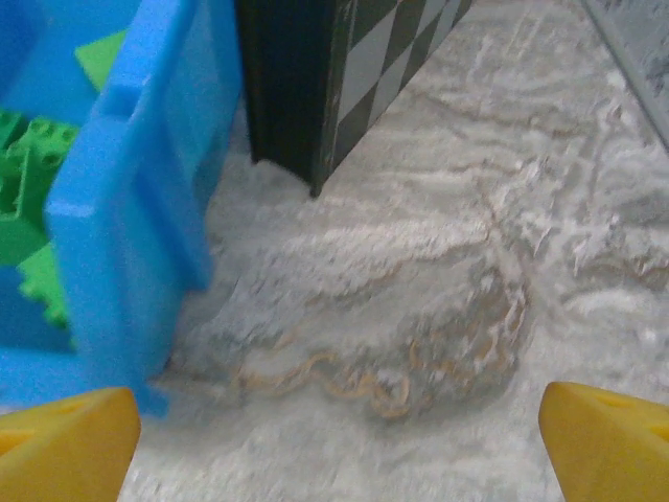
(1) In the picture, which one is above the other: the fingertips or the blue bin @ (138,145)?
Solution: the blue bin @ (138,145)
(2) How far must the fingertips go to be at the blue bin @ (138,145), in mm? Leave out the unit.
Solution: 77
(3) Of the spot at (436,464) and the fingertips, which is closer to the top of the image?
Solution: the fingertips
